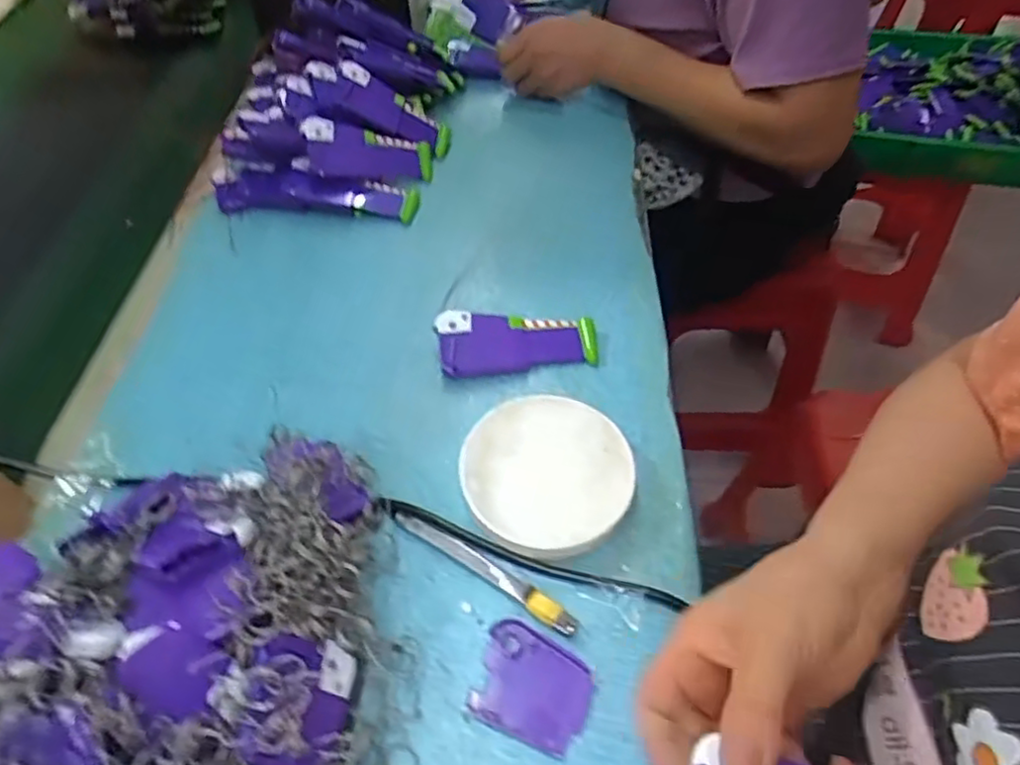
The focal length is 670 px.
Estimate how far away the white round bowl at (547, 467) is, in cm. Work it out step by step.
Edges: (458, 475), (637, 475)
True size across the view ≈ 11.4 cm
Apparent size = 637 − 458 = 179 px
Distance from the camera = focal length × true size / apparent size = 670 × 11.4 / 179 = 42.7 cm
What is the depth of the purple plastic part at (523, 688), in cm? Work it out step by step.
Edges: (484, 661), (588, 713)
True size across the view ≈ 6.3 cm
Apparent size = √((588 − 484)² + (713 − 661)²) = 116 px
Distance from the camera = focal length × true size / apparent size = 670 × 6.3 / 116 = 36.4 cm
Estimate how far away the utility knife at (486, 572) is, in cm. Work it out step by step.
Edges: (398, 513), (577, 632)
True size across the view ≈ 12.8 cm
Apparent size = √((577 − 398)² + (632 − 513)²) = 215 px
Distance from the camera = focal length × true size / apparent size = 670 × 12.8 / 215 = 39.9 cm
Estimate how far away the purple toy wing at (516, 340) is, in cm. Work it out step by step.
Edges: (439, 345), (598, 345)
True size across the view ≈ 12.0 cm
Apparent size = 598 − 439 = 159 px
Distance from the camera = focal length × true size / apparent size = 670 × 12.0 / 159 = 50.6 cm
